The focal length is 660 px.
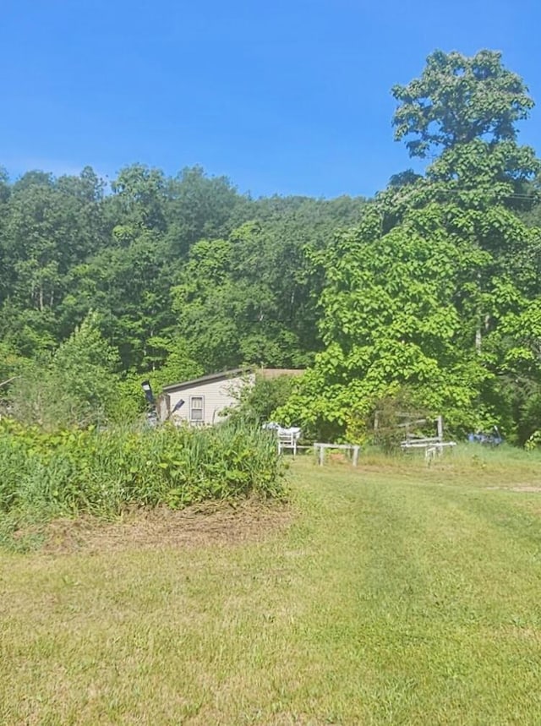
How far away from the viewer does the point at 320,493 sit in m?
8.62

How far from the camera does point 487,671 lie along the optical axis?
340 centimetres

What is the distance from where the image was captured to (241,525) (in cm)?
665

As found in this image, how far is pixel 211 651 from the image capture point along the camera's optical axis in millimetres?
3641

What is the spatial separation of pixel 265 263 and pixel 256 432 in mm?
28629

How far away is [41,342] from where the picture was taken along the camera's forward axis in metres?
37.9

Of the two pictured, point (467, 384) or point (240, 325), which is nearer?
point (467, 384)

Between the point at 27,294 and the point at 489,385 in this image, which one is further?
the point at 27,294

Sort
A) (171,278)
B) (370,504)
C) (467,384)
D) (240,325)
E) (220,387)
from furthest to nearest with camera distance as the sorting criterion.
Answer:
1. (171,278)
2. (240,325)
3. (220,387)
4. (467,384)
5. (370,504)

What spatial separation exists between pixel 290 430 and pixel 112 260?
2486 cm

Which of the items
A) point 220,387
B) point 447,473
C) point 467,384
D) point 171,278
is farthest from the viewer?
point 171,278

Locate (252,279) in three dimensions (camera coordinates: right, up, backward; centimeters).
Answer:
(-101, 463, -3681)

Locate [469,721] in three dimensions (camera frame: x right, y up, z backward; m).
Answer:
(0.87, -1.57, -2.92)

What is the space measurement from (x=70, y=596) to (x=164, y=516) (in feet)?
6.92

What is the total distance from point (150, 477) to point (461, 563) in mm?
3170

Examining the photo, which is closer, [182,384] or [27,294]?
[182,384]

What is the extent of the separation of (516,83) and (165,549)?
31.1 meters

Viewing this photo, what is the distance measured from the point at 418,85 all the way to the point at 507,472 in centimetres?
2379

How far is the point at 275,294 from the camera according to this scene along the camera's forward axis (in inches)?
1380

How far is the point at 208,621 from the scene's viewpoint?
409 cm

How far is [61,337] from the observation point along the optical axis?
40.2 meters

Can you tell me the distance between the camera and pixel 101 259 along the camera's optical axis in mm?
41375

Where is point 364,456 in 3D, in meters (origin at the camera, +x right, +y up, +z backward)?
(2.19, -2.18, -15.45)
